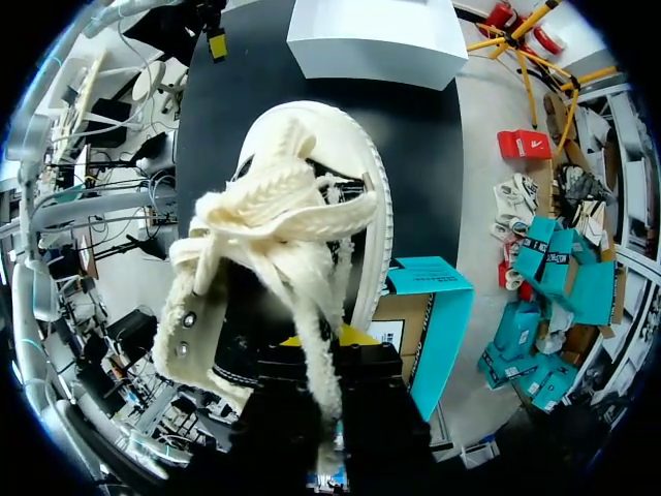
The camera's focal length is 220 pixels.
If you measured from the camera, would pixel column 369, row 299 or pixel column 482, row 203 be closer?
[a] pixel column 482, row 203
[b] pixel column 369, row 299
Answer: b
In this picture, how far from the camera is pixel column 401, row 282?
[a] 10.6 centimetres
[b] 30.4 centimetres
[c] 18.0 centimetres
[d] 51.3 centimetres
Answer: b
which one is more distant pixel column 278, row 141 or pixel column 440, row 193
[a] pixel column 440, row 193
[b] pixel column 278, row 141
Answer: a
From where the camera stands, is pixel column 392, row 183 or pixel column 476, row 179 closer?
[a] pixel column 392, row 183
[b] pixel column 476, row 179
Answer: a
